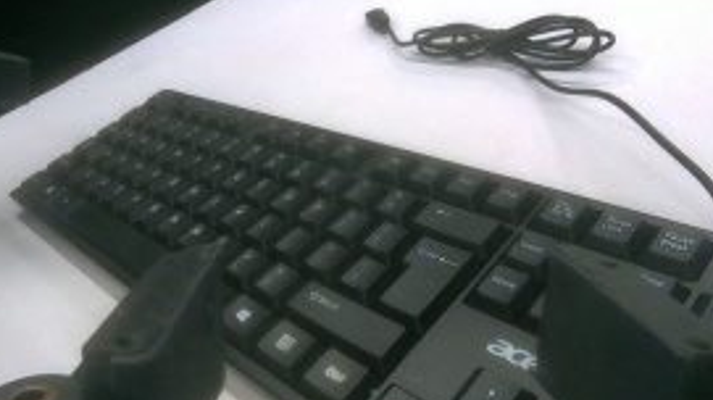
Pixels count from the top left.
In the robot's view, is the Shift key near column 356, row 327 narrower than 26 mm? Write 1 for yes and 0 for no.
1

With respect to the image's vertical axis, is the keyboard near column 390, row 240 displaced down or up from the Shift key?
Up.

